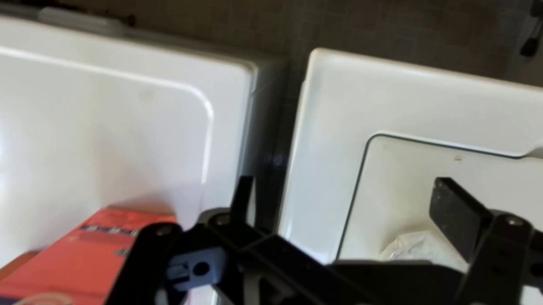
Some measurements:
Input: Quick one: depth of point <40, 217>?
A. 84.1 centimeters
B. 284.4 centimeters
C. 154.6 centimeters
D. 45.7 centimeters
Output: D.
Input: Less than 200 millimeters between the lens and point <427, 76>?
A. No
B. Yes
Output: A.
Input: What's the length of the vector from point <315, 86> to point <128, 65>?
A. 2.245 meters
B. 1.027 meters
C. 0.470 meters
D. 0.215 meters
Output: D.
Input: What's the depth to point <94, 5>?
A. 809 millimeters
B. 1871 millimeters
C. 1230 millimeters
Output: C.
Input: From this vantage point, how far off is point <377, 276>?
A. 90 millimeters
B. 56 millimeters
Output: A.
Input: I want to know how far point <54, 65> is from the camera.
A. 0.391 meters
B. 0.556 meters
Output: A.
